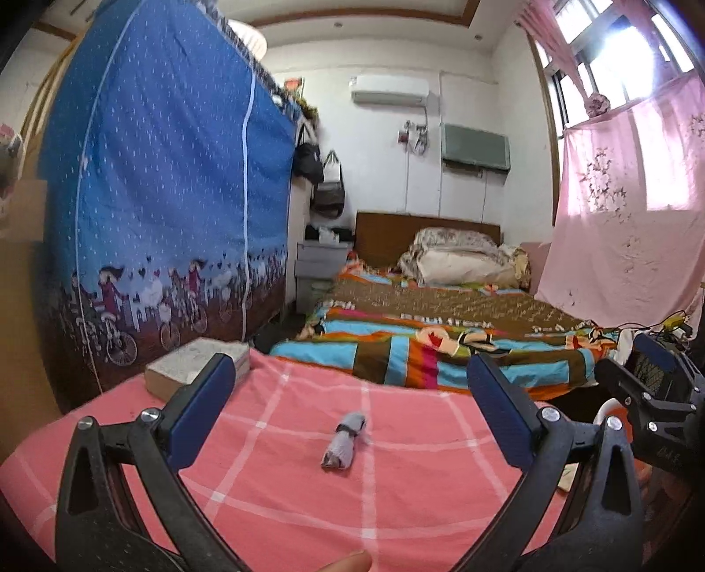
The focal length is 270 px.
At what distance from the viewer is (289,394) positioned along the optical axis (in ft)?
0.939

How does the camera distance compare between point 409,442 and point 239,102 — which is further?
point 239,102

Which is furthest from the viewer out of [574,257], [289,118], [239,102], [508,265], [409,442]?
[508,265]

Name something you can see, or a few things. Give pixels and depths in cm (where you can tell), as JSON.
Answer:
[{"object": "pink checked tablecloth", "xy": [273, 493], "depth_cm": 14.5}, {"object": "striped blanket", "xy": [441, 348], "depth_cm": 61.7}, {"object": "blue fabric wardrobe", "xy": [168, 211], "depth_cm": 64.8}, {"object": "small grey rolled wad", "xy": [345, 445], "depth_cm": 18.9}, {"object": "pink curtain", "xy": [630, 211]}, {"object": "thick pale book", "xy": [194, 368]}]

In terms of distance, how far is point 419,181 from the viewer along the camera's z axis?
7.938ft

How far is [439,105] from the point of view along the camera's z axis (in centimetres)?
226.0

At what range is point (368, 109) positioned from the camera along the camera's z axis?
235.7 centimetres

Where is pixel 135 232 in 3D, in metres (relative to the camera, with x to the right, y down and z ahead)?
(-0.554, -0.124, 0.537)

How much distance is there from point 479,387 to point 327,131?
9.271 ft

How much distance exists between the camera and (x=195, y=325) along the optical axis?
82.5cm

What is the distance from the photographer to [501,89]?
2025mm

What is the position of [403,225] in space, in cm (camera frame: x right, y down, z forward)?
(50.9, -50.1, 239.7)

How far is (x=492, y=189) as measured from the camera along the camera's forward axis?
2.328m

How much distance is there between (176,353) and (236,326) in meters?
0.884

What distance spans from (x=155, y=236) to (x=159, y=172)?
0.186 m

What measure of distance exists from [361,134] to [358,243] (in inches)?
43.78

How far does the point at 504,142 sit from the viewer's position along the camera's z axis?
7.007 ft
